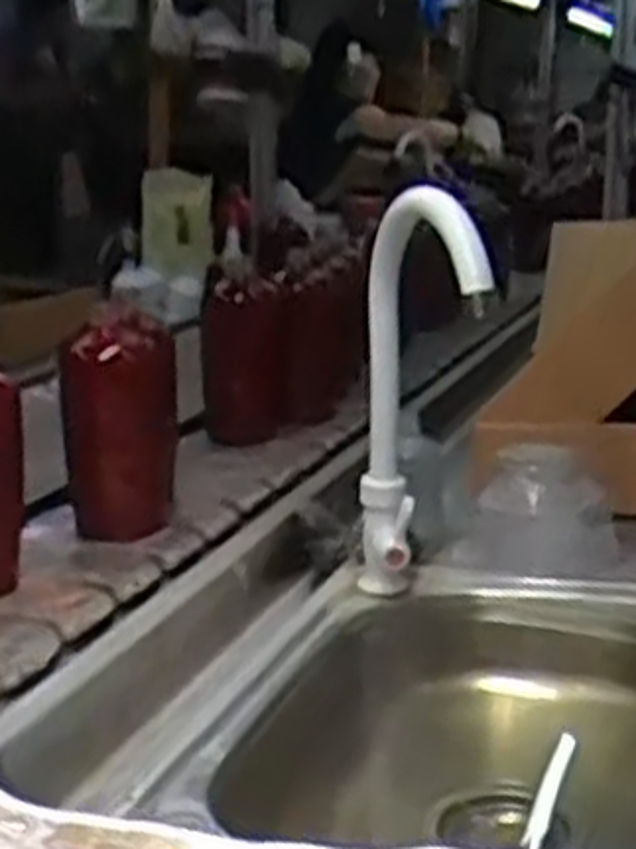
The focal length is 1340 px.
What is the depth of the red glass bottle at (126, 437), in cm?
115.3
